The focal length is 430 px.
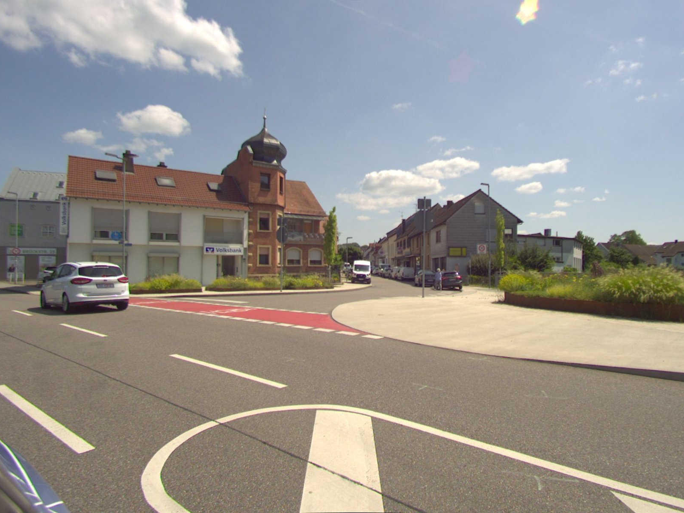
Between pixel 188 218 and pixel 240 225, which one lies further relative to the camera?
pixel 240 225

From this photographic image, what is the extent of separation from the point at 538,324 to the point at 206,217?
28.7 m

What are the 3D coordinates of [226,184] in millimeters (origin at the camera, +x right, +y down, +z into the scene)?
(-10119, -6226, 38013)

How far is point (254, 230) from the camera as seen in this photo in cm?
3544

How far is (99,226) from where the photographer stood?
29.7 meters

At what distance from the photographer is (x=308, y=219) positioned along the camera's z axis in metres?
39.8

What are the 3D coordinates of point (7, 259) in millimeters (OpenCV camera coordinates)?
(-34803, 303, 45770)

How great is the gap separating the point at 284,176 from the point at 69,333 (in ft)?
98.1

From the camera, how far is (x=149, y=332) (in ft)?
31.9

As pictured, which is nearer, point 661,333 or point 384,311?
point 661,333

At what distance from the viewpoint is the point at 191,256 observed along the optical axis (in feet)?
109

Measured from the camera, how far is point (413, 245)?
65.0 meters

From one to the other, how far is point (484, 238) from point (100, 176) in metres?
35.2

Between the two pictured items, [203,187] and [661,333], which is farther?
[203,187]

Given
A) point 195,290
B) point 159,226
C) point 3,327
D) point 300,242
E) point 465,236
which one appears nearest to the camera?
point 3,327

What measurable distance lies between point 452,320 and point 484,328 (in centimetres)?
128

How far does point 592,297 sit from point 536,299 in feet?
5.50

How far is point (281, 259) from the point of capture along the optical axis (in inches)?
1486

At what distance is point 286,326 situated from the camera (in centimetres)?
1021

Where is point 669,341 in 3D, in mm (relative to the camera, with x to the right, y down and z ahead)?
(5436, 1378, 6875)

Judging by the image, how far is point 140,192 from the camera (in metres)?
31.6

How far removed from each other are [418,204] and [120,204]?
22276 mm

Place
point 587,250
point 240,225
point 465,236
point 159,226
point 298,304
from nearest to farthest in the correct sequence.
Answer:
1. point 298,304
2. point 159,226
3. point 240,225
4. point 465,236
5. point 587,250
